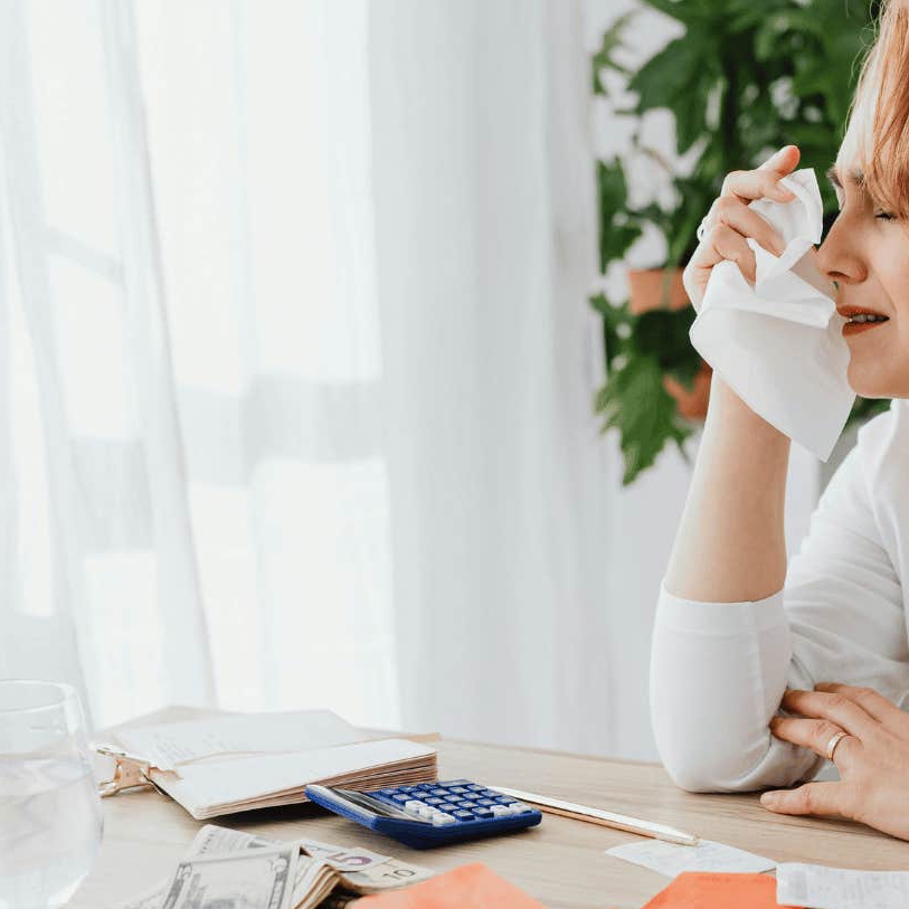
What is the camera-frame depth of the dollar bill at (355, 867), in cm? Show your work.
Edge pixels: (297, 843), (428, 876)
Real span across the line of sight ≈ 9.1 cm
Span in pixels = sqrt((428 - 297)^2 + (876 - 843)^2) = 135 px
Focal length ≈ 1540 px
Distance = focal length * real span / span in pixels = 1540 * 9.1 / 135 = 103.8 cm
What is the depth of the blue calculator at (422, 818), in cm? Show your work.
Edge pixels: (334, 814), (537, 808)
Real span across the line of sight ≈ 15.2 cm
Span in pixels = sqrt((537 - 334)^2 + (814 - 808)^2) = 203 px
Distance = focal length * real span / span in pixels = 1540 * 15.2 / 203 = 115.3 cm
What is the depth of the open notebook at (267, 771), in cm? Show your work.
Edge pixels: (98, 753), (436, 753)
Real span across the line of sight ≈ 28.1 cm
Span in pixels = 436 - 98 = 338 px
Distance = focal length * real span / span in pixels = 1540 * 28.1 / 338 = 128.0 cm
